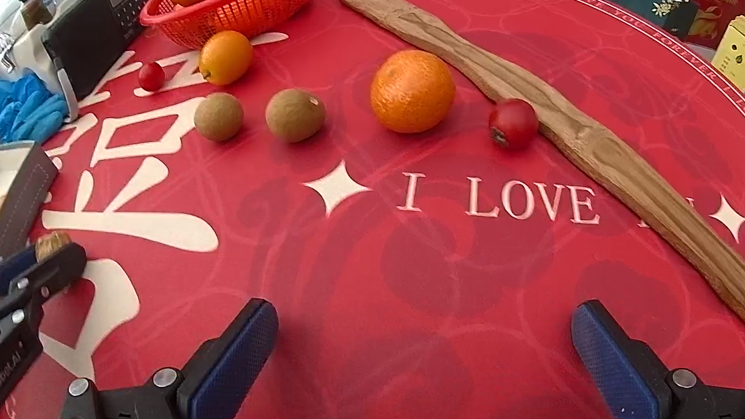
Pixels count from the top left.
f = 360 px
To reach the red basket at pixel (254, 8), does the tangerine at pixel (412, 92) need to go left or right, judging by the image?
a: right
b: left
b
in the frame, does the long wooden back scratcher sit left or right of the red basket at pixel (254, 8)?
a: right
b: left
a
Quick check: is the tangerine too wide for fingers that open to 0.95 inches?
a: Yes
b: No
a
Vertically in the image, from the red basket at pixel (254, 8) to the long wooden back scratcher: up or down?
a: up
b: down
b
Down or up in the picture: which way must the tangerine go to end up at the long wooden back scratcher?
a: down
b: up
a
